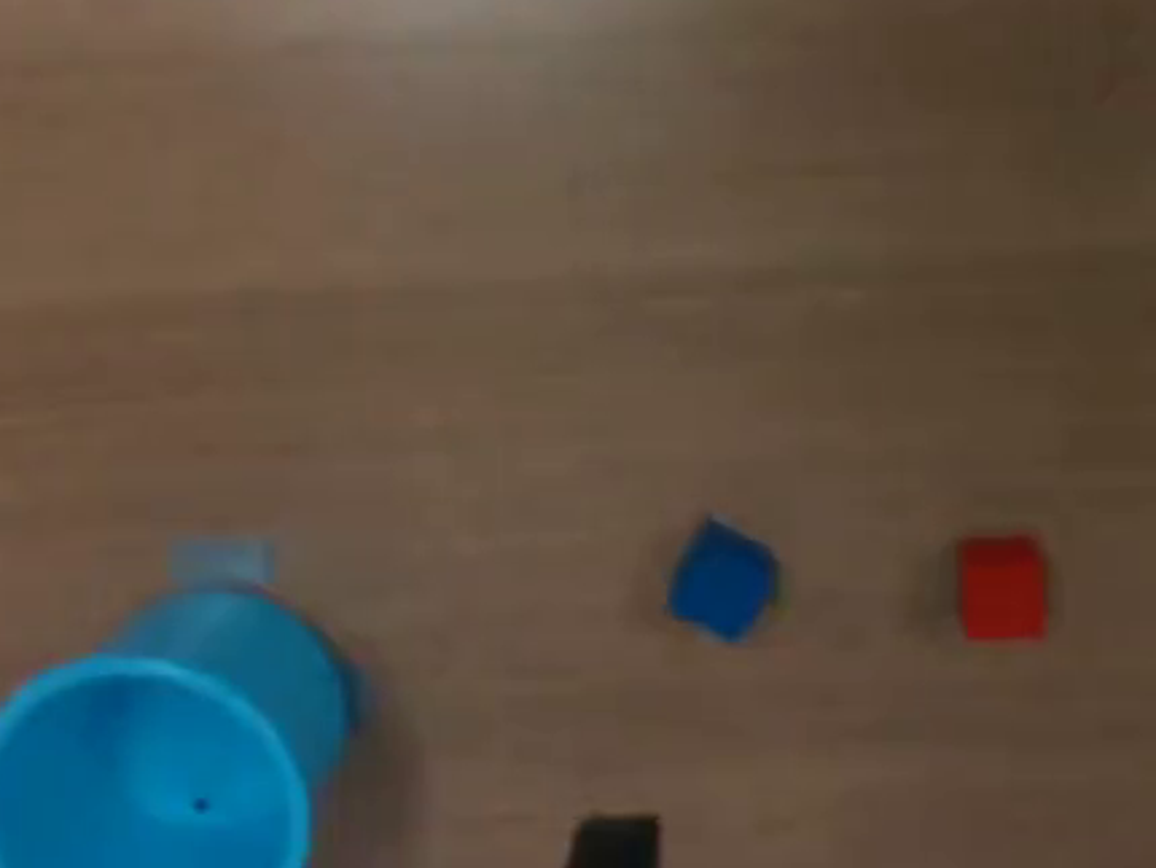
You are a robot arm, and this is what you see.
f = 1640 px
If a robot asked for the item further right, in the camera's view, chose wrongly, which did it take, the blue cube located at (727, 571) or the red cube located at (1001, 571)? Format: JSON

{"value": "the blue cube"}

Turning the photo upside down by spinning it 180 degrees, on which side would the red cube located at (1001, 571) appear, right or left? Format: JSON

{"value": "left"}

